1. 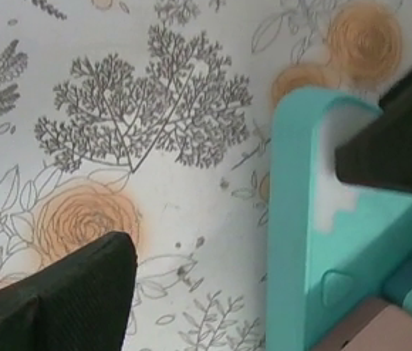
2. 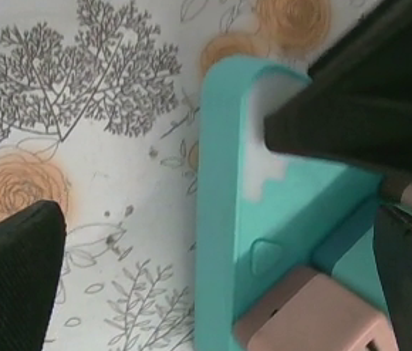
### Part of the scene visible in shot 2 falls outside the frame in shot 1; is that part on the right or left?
right

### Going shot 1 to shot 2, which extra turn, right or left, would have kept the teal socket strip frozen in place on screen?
left

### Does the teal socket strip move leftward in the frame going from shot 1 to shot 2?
yes

